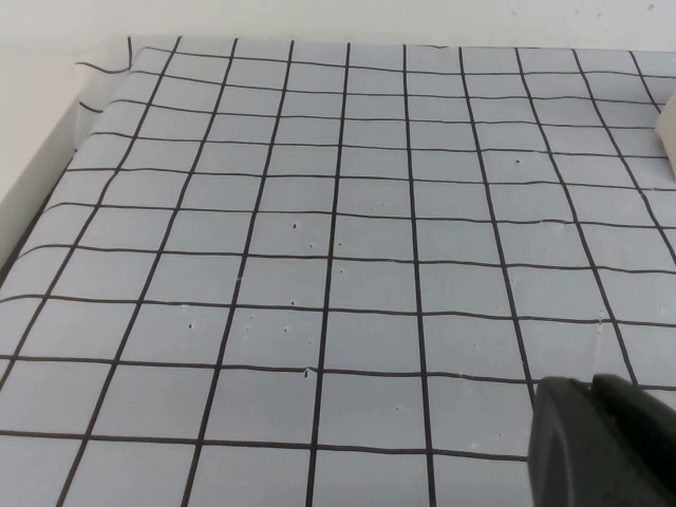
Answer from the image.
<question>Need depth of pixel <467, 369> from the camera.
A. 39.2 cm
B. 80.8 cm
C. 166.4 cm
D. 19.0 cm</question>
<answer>A</answer>
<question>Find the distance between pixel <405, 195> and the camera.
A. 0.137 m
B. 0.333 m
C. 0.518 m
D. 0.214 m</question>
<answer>C</answer>
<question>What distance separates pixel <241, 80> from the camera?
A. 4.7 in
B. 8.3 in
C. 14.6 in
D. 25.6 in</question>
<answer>D</answer>
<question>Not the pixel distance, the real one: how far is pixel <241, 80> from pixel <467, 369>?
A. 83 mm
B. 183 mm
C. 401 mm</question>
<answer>C</answer>
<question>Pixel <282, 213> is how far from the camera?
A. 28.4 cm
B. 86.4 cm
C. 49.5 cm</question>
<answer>C</answer>
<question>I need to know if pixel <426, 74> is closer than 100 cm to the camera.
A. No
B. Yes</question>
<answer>B</answer>
